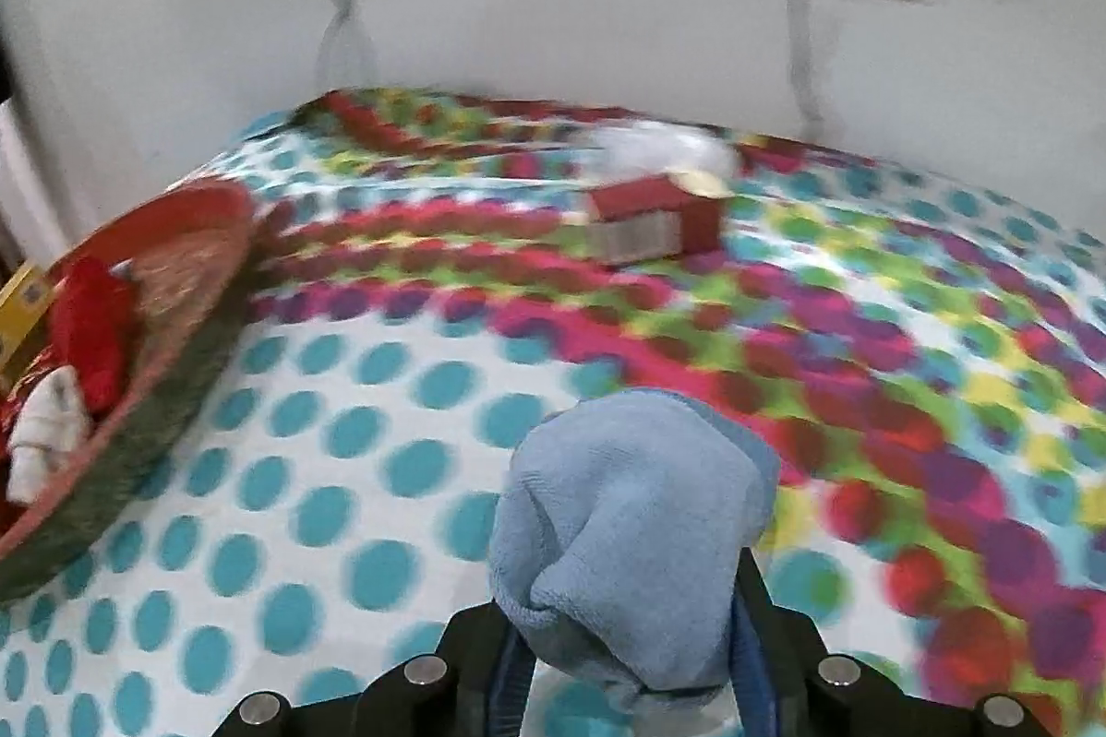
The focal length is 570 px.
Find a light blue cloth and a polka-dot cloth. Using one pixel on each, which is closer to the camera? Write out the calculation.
Light blue cloth: pixel (631, 505), depth ≈ 9.4 cm
Polka-dot cloth: pixel (1036, 526), depth ≈ 15.0 cm
Comparison: 9.4 < 15.0
Answer: light blue cloth
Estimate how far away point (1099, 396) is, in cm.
18.3
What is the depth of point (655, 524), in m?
0.095
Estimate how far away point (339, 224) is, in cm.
28.5
